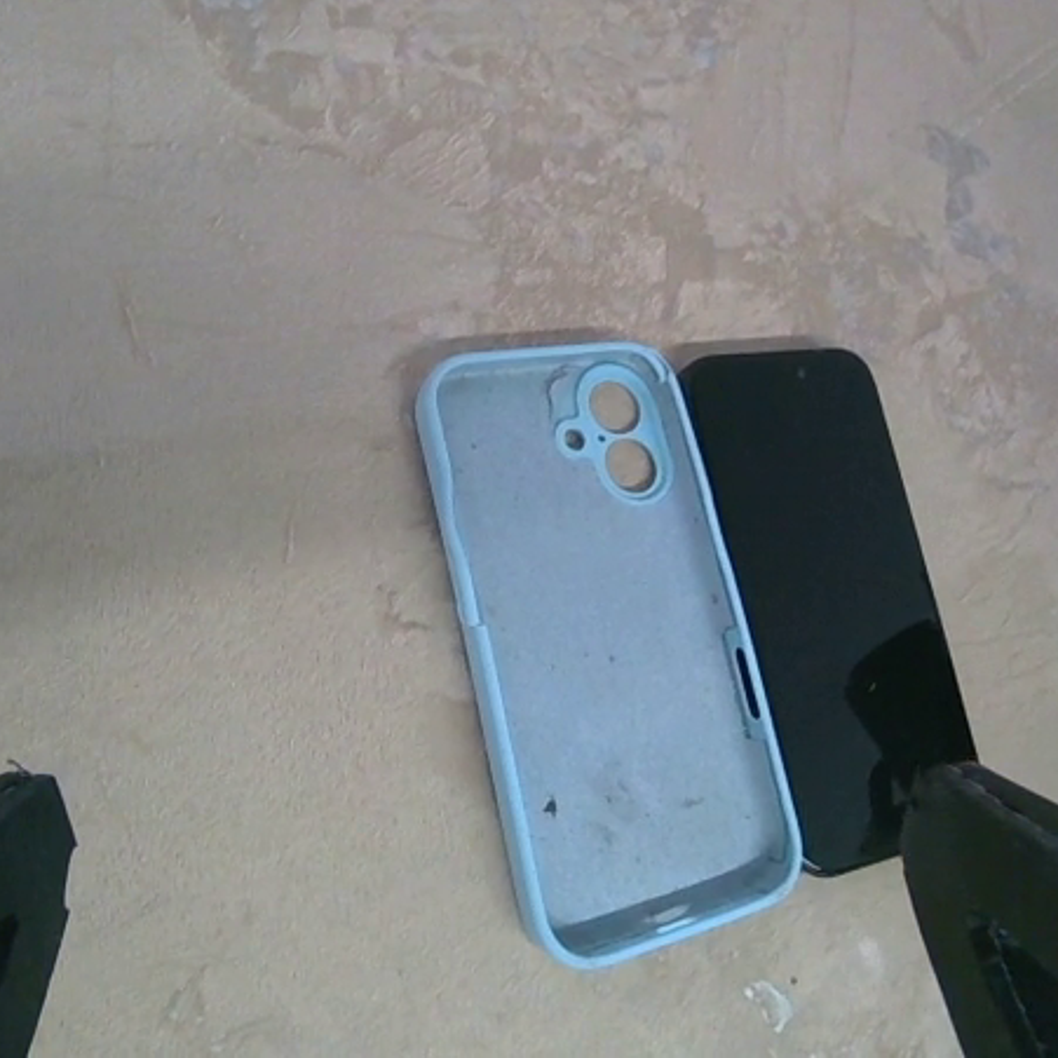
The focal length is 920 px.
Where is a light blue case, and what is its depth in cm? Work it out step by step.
Position in the image: (648, 822)
Endpoints: (548, 349), (673, 939)
Apparent size = sqrt((673 - 548)^2 + (939 - 349)^2) = 603 px
Actual size ≈ 15.3 cm
Distance from the camera = focal length * actual size / apparent size = 920 * 15.3 / 603 = 23.3 cm
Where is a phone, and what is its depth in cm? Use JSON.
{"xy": [789, 423], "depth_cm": 27.2}
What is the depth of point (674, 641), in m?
0.245
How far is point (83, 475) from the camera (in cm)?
20.7
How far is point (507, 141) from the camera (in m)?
0.275
